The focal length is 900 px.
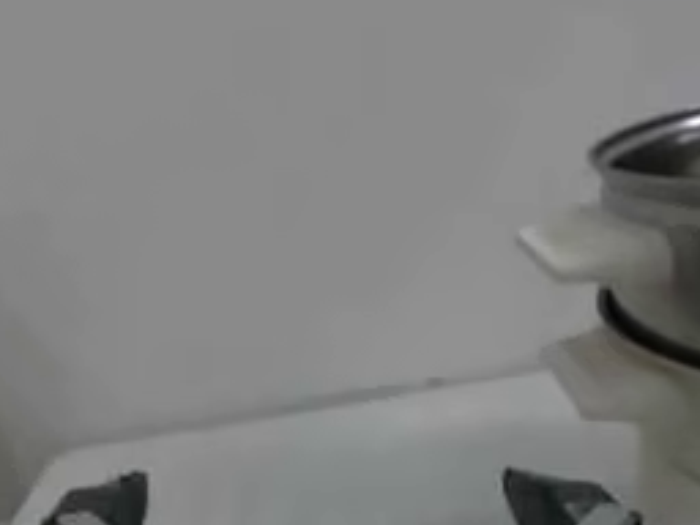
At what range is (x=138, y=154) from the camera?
28.18 inches

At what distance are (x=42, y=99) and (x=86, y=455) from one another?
29.3 centimetres

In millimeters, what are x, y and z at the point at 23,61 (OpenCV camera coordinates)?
(-260, -159, 696)

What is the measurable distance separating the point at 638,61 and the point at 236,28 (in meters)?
0.312

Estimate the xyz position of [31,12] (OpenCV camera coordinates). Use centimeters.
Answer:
(-25.0, -19.6, 68.8)

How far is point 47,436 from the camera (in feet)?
2.523

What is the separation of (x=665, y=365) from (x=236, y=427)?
44.7 centimetres

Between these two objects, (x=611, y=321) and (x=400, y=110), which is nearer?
(x=611, y=321)

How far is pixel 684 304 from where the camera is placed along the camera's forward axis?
35.0 cm

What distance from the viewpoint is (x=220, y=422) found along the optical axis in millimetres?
772

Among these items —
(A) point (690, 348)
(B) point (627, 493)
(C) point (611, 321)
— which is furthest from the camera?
(B) point (627, 493)

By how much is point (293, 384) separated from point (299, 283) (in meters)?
0.089

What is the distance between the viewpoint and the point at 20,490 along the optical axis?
2.559ft

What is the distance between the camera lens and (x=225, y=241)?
0.735 meters

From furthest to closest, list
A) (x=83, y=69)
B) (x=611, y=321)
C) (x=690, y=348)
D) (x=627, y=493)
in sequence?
(x=83, y=69), (x=627, y=493), (x=611, y=321), (x=690, y=348)

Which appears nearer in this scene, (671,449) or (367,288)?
(671,449)

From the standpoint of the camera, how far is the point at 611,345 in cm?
40.4

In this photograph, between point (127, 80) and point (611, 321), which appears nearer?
point (611, 321)

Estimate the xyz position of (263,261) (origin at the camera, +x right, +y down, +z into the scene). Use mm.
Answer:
(-72, -1, 740)

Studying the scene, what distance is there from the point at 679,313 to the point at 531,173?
387 millimetres

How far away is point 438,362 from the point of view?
0.765 metres

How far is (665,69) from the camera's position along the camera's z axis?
2.348 ft
